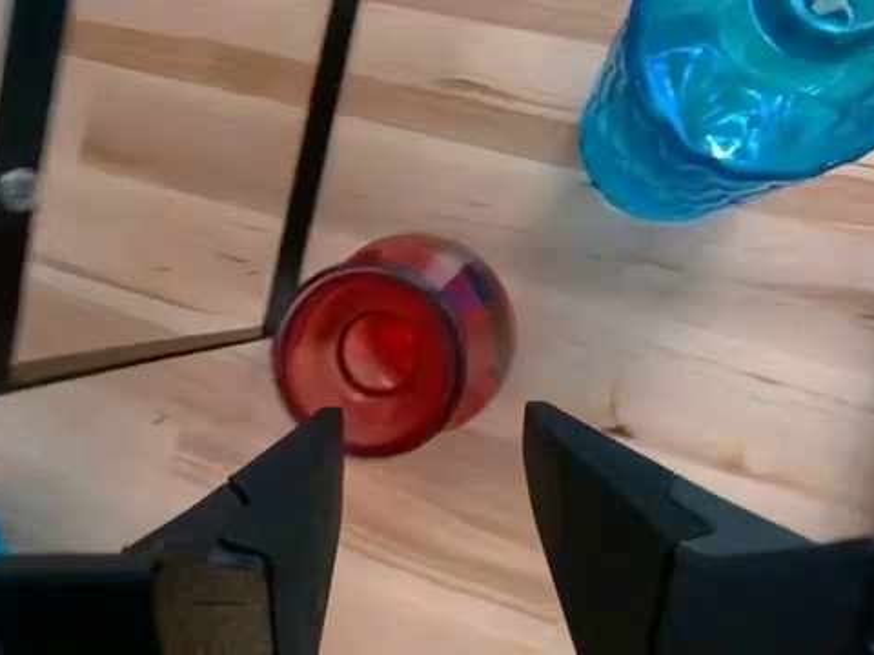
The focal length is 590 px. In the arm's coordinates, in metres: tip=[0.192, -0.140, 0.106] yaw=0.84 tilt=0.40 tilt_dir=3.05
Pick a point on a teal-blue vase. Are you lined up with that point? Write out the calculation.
Teal-blue vase: at (754, 90)
Going straight down, the gripper lands at: (450, 410)
Gap right in the image ≈ 0.060 m
Gap up in the image ≈ 0.066 m
Image right, in the arm's axes = (cos(yaw), sin(yaw)) = (cos(0.84), sin(0.84)) = (0.667, 0.745)
Image up, in the arm's axes = (-sin(yaw), cos(yaw)) = (-0.745, 0.667)
Move = gap right × image right + gap up × image up = 0.060 × (0.667, 0.745) + 0.066 × (-0.745, 0.667) = (-0.009, 0.089) m
New position = tip + move = (0.192, -0.140) + (-0.009, 0.089) = (0.183, -0.051) m
Distance to move = √((-0.009)² + 0.089²) = 0.089 m
Lined up (within 0.02 m)? 0.089 ≥ 0.02, so no
